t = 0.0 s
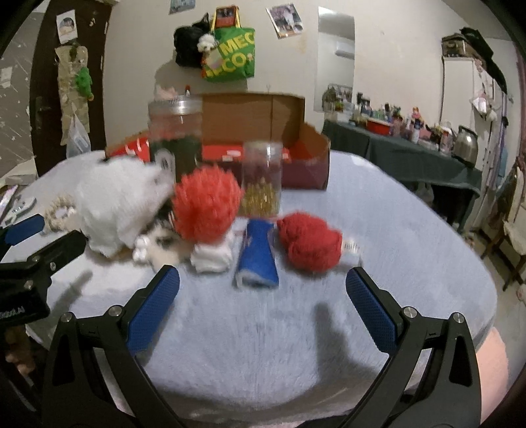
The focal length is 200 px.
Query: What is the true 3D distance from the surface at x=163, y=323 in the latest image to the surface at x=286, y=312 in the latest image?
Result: ~0.083m
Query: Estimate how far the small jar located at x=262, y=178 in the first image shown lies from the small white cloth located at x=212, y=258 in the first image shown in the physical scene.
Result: ~0.097m
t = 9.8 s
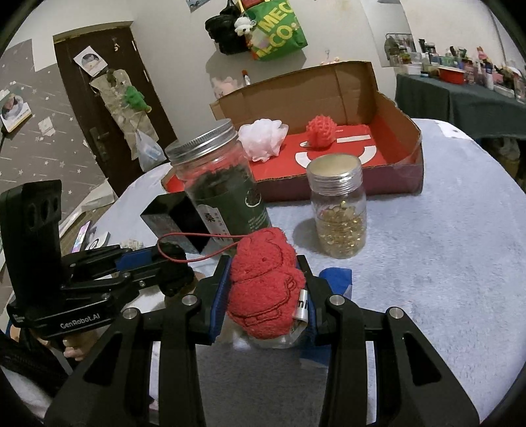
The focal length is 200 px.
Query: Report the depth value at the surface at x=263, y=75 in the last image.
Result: ~1.173m
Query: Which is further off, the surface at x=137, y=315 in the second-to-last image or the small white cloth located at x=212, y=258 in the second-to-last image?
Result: the small white cloth located at x=212, y=258 in the second-to-last image
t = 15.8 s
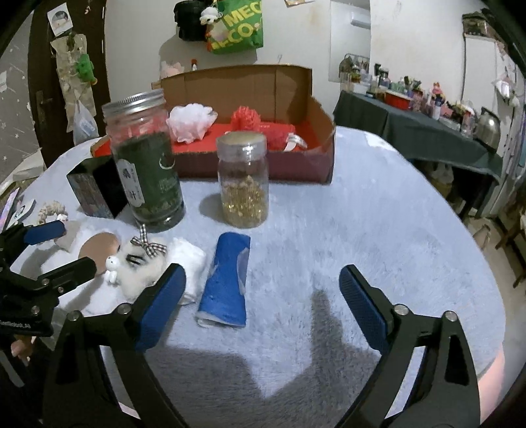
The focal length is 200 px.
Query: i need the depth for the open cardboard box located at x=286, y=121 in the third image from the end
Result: ~0.474m
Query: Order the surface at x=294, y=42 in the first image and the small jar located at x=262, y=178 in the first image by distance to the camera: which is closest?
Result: the small jar located at x=262, y=178 in the first image
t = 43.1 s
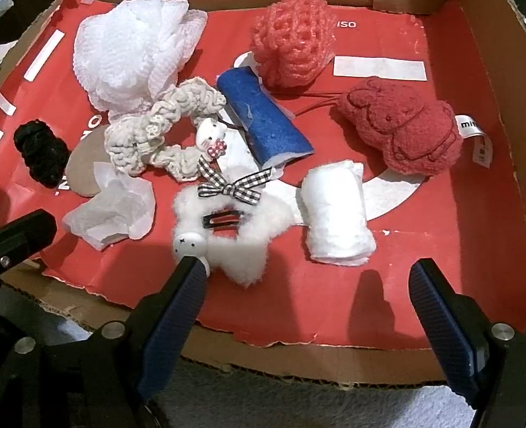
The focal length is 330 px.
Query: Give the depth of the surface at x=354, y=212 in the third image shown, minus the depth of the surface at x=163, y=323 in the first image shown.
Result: 0.088m
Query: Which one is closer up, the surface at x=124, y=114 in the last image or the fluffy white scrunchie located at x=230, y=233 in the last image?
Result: the fluffy white scrunchie located at x=230, y=233 in the last image
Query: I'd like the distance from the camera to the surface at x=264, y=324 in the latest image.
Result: ~0.144m
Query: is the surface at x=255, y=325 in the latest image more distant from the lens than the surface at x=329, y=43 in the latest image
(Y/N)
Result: N
